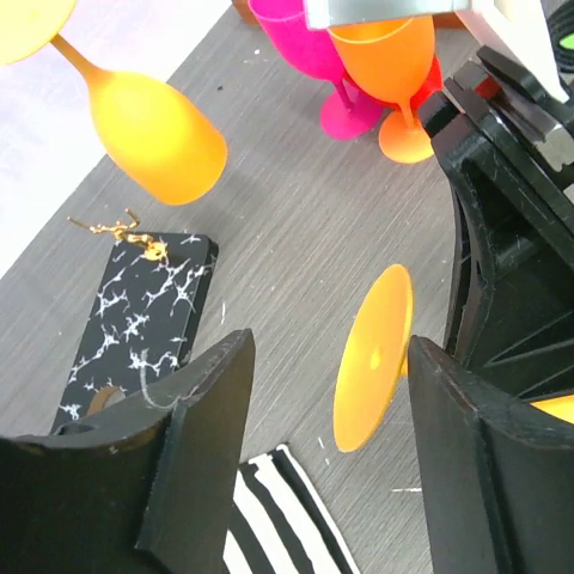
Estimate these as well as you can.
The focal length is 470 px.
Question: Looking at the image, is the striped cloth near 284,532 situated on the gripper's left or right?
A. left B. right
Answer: A

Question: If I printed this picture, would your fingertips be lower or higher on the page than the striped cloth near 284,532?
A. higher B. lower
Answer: A

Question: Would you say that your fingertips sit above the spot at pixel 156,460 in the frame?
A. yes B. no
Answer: A

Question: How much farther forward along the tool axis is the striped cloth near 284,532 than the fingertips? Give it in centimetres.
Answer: 0.9 centimetres

